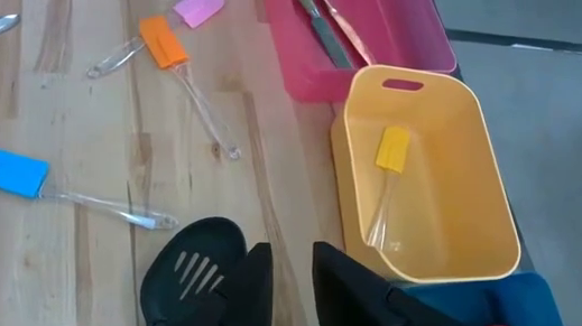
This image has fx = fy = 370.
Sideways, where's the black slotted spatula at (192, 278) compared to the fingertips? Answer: 3 inches to the left
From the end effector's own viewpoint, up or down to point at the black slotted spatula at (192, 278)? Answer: down
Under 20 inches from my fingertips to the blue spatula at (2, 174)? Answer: yes
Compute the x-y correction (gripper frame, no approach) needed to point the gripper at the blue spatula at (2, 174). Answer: 9 inches to the left, 1 inch down
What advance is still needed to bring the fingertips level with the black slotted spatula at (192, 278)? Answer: 7 inches
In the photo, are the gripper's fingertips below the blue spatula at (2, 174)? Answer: yes
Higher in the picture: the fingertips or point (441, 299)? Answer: the fingertips
